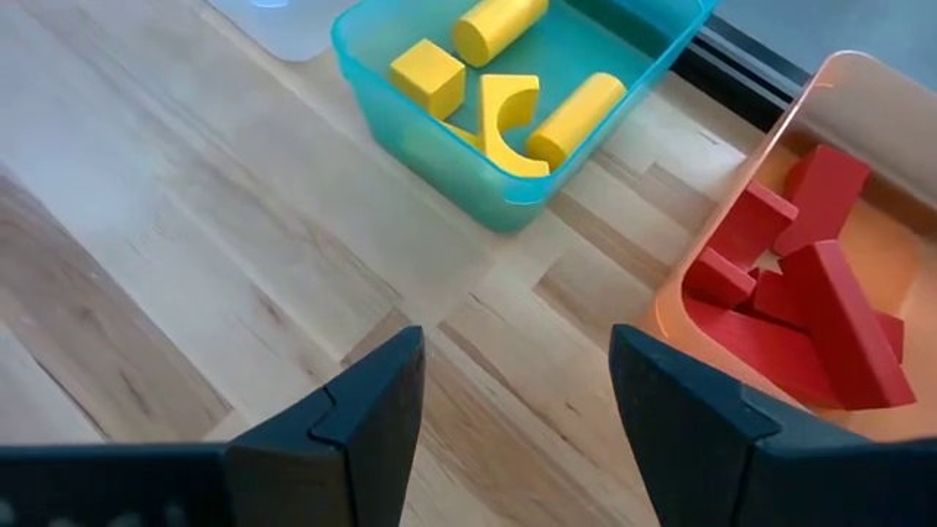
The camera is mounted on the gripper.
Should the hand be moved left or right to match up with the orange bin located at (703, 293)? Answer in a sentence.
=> To center on the orange bin located at (703, 293), the arm must translate right.
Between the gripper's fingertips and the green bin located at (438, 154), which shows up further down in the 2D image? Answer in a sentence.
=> The gripper's fingertips are further down in the 2D image.
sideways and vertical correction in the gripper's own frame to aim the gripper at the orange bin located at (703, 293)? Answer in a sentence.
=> Aligning the claw with the orange bin located at (703, 293) in the gripper's own frame takes 10.0 centimetres right and 3.9 centimetres down.
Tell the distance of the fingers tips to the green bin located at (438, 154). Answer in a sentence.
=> The distance separating the green bin located at (438, 154) from the fingertips is 13.6 centimetres.
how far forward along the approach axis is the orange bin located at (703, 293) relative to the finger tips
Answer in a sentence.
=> The along-axis distance from the fingertips to the orange bin located at (703, 293) works out to 11.8 centimetres.
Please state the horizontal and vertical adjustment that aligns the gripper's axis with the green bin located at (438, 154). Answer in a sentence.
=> To line the gripper up with the green bin located at (438, 154) in its own frame, it should move 2.9 centimetres left and 2.6 centimetres up.
